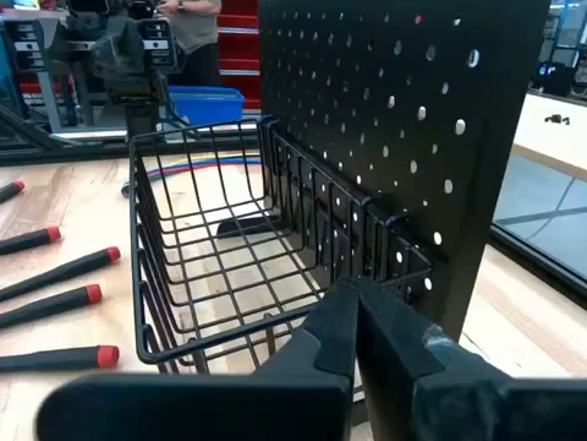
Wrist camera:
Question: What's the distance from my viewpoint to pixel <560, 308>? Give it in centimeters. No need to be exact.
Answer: roughly 34 cm

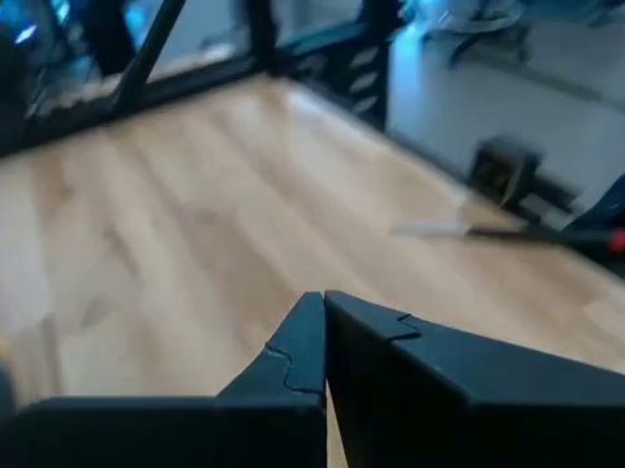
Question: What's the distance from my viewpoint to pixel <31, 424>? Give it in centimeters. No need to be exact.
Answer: roughly 3 cm

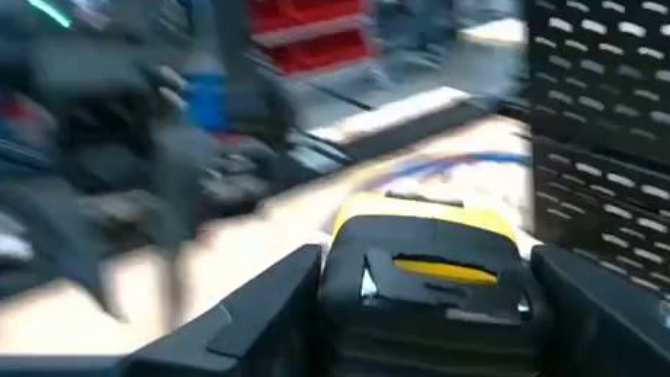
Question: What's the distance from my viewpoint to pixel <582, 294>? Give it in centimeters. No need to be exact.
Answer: roughly 8 cm

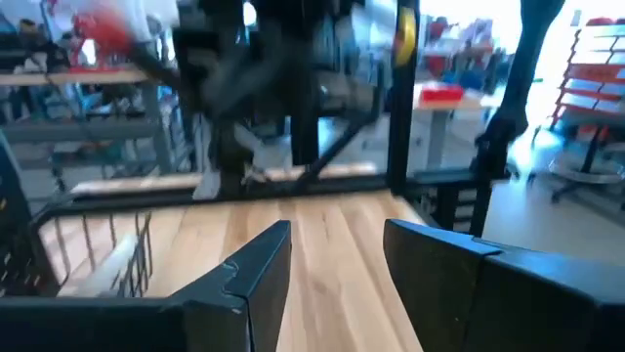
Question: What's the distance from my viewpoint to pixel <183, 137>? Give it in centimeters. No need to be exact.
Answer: roughly 252 cm

